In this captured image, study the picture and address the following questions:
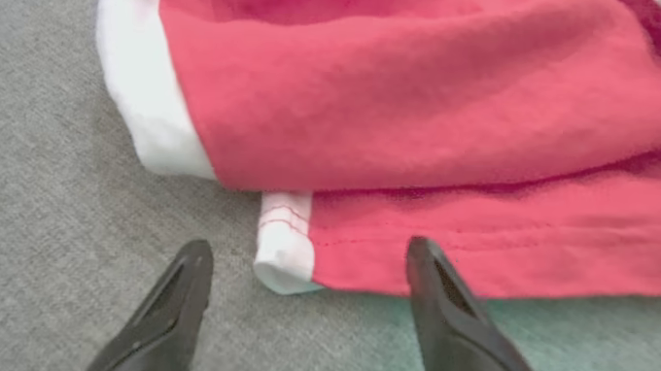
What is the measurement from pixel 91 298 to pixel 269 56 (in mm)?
71

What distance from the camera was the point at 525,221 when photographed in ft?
0.412

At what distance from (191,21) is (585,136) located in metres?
0.112

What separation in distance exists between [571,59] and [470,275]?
7.7 centimetres

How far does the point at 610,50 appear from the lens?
156 mm

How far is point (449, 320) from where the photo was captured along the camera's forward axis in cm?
8.4

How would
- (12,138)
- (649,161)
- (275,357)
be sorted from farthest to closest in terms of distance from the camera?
(649,161) > (12,138) > (275,357)

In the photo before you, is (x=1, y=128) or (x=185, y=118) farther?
(x=1, y=128)

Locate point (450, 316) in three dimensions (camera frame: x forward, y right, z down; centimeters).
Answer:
(8.6, 2.1, 2.3)

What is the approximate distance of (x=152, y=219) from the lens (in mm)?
121

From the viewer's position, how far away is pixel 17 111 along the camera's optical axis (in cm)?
13.6

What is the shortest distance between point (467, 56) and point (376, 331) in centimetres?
7.4

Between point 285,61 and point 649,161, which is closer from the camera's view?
point 285,61

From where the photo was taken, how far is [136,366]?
0.074m

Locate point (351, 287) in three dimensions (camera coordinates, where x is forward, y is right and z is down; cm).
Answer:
(11.0, 0.5, 2.4)

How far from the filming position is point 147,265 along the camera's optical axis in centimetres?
11.2

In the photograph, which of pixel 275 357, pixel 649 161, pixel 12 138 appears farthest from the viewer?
pixel 649 161

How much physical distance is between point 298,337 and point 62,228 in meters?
0.064

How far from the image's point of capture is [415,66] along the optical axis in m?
0.122

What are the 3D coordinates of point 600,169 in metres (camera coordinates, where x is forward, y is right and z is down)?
(0.145, 0.079, -0.004)

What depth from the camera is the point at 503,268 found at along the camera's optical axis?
11.8 centimetres

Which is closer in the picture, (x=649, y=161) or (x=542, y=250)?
(x=542, y=250)

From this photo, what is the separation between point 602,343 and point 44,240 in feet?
0.466
